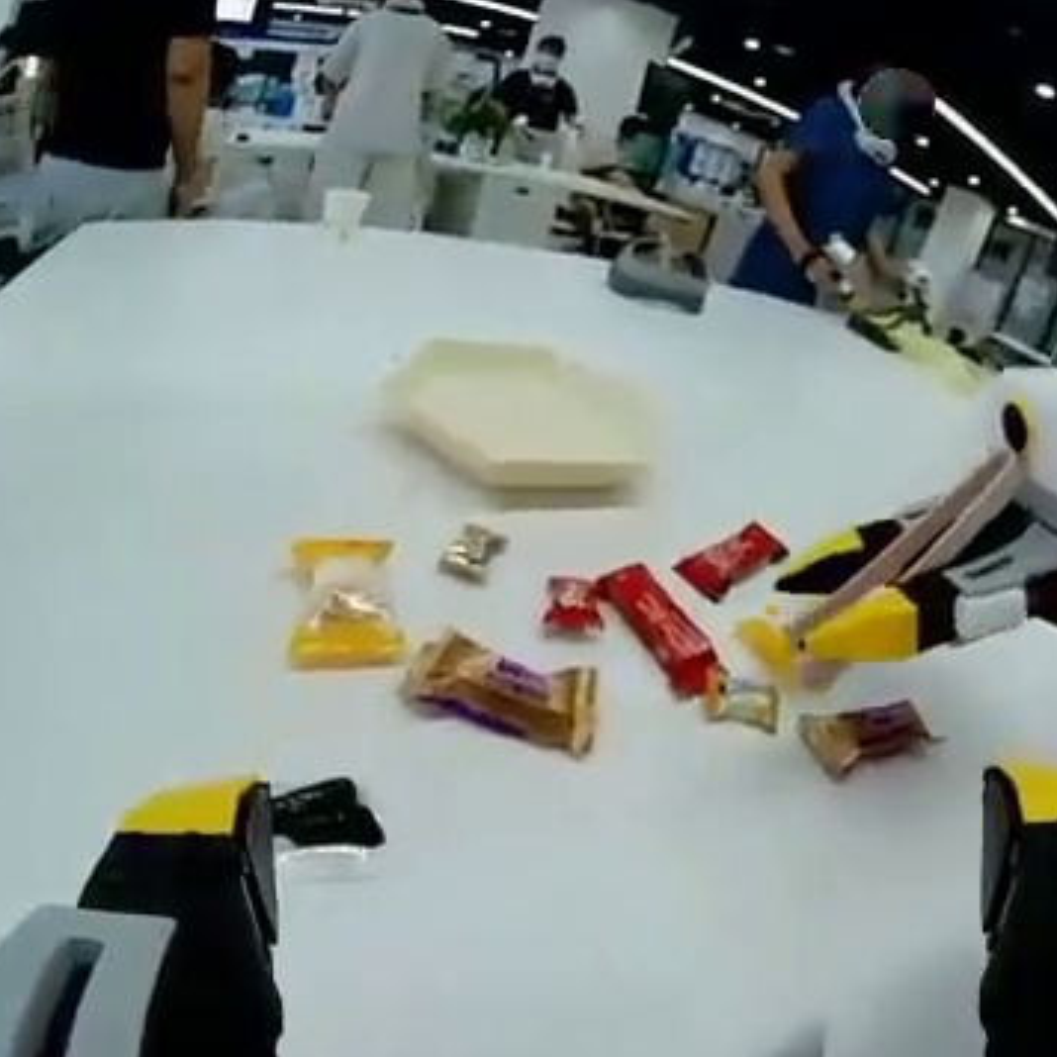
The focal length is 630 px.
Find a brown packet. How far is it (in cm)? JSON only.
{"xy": [458, 678], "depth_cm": 24.6}
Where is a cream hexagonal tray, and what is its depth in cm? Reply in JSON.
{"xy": [518, 414], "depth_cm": 49.8}
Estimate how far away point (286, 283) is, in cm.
63.6
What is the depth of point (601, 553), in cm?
38.2
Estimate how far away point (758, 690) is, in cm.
30.8
